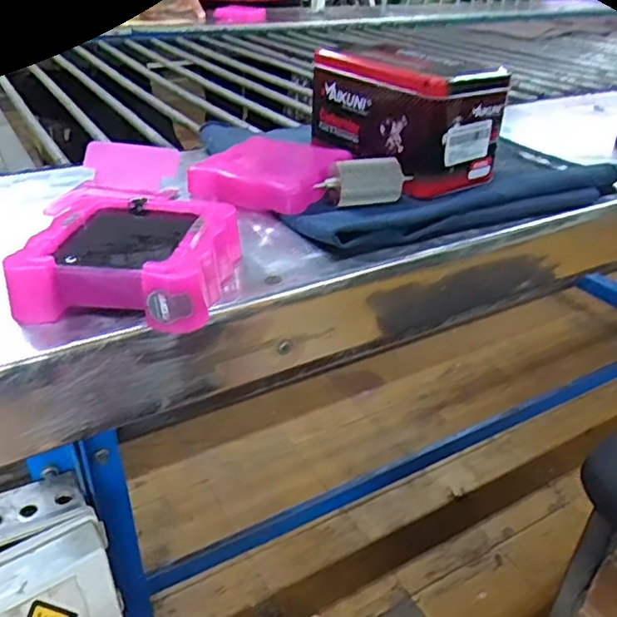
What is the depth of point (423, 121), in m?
0.486
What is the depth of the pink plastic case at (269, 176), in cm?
50.3
